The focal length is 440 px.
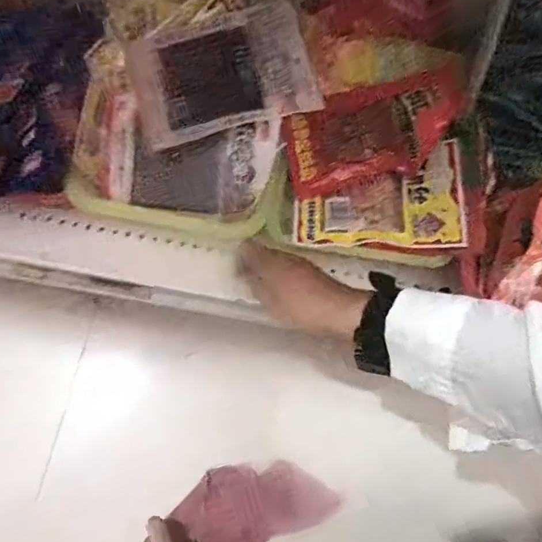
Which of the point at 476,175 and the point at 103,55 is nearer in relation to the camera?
the point at 476,175

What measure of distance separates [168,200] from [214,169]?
5.9 centimetres

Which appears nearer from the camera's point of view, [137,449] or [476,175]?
[476,175]

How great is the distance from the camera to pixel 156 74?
17.61 inches

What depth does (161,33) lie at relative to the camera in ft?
1.464

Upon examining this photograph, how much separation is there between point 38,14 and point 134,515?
33.97 inches

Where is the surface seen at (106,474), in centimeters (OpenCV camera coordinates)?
(-32.8, 40.6, 86.5)

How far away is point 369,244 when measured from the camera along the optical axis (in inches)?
16.21

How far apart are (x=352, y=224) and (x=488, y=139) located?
0.138m

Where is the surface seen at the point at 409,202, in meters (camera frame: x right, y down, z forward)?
(0.131, -0.065, 0.420)

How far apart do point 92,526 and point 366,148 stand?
826 mm

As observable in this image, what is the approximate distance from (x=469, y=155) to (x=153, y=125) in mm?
305

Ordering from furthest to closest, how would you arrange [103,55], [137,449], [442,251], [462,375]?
[137,449]
[103,55]
[442,251]
[462,375]

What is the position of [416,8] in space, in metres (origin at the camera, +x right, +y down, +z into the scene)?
(0.137, -0.247, 0.419)

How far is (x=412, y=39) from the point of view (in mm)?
426

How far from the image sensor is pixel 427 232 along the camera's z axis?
40.3cm

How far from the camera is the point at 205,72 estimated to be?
45.0cm

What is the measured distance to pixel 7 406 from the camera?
2.529ft

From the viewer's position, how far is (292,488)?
505mm

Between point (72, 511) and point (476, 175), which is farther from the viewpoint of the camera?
point (72, 511)

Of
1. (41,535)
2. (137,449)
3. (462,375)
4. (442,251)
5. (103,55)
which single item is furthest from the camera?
(137,449)

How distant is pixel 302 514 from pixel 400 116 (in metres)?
0.440

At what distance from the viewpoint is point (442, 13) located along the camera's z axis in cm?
41.0
